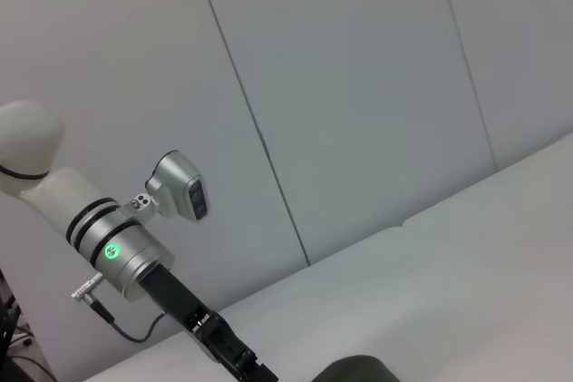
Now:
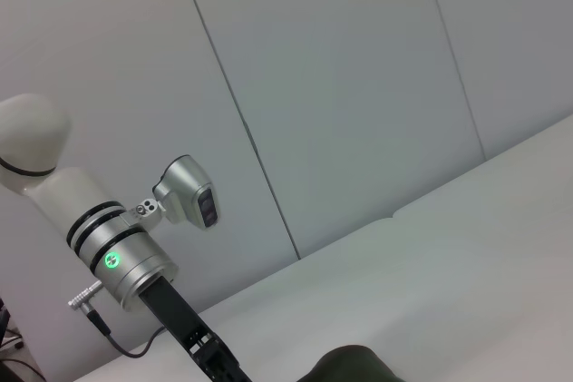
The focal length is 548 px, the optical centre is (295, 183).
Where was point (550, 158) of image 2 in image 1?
[563, 170]
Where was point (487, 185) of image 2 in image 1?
[498, 196]
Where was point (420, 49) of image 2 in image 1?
[434, 58]
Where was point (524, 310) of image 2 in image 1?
[533, 324]
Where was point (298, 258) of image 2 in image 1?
[308, 263]
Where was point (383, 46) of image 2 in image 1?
[397, 55]
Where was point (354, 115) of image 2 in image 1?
[367, 123]
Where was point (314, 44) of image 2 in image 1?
[328, 51]
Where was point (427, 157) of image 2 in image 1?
[438, 166]
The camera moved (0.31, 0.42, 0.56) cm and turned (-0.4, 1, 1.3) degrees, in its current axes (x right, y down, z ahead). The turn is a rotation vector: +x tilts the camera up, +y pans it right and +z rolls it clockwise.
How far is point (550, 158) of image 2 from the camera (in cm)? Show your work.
Same point in image 1: (563, 170)
Lens distortion: small
Without the rotation = (563, 170) rotated by (0.4, -1, -1.3) degrees = (551, 160)
Disparity in y = 160 - 158 = 2 px, too small to triangulate
Depth by eye: about 85.8 cm
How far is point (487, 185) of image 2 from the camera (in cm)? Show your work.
Same point in image 1: (498, 196)
Lens distortion: small
Without the rotation = (498, 196) rotated by (0.4, -1, -1.3) degrees = (487, 188)
Disparity in y = 188 - 185 = 3 px, too small to triangulate
Depth by eye: about 84.9 cm
